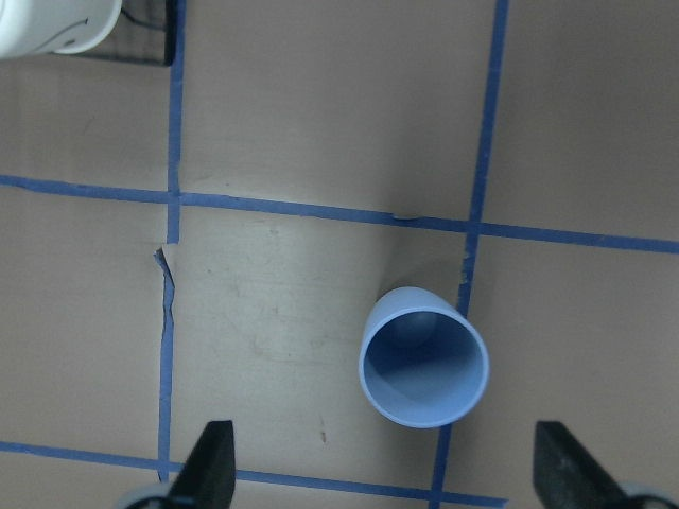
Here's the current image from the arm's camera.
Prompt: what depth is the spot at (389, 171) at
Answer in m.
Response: Roughly 0.39 meters.

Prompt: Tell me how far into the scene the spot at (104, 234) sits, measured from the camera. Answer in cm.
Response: It's 40 centimeters away.

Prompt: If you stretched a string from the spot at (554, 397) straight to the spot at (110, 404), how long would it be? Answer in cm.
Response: 38 centimeters

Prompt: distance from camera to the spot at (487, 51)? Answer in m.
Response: 0.37 meters, roughly.

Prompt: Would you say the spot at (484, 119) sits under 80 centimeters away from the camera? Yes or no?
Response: Yes.

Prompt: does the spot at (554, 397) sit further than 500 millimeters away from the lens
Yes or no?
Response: No.

